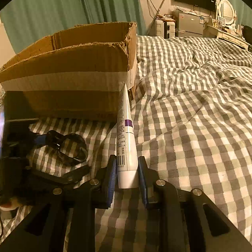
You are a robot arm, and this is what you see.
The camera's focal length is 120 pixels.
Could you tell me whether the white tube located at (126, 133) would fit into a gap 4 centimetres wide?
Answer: yes
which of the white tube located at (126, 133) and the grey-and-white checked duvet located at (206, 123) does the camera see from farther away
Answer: the grey-and-white checked duvet
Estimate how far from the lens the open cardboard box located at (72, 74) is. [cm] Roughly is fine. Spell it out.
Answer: fourteen centimetres
